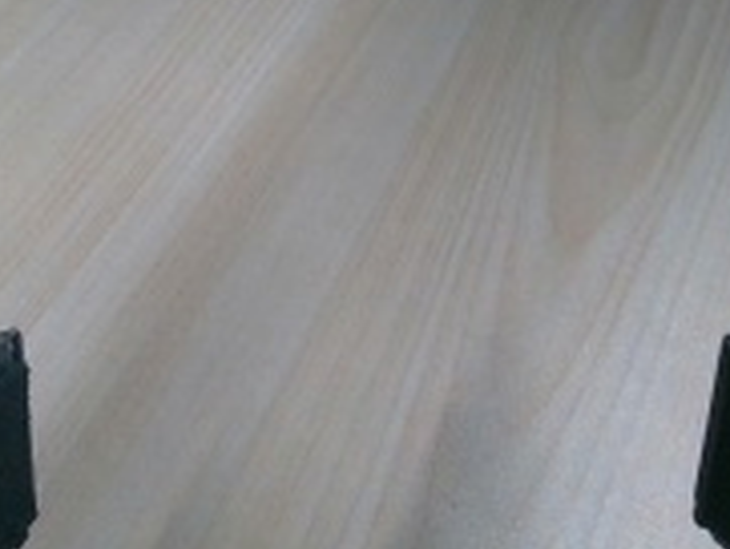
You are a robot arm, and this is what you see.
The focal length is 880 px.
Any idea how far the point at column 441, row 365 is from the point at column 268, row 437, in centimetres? The distance is about 3.4 centimetres.
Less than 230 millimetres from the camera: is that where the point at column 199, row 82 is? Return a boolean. True
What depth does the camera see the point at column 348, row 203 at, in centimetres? Estimated at 16.9 centimetres.
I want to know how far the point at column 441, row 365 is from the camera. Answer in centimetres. It's about 15.3 centimetres away.
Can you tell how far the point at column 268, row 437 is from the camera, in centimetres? 13.9 centimetres from the camera.
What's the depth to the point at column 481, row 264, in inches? Roughly 6.6 inches.
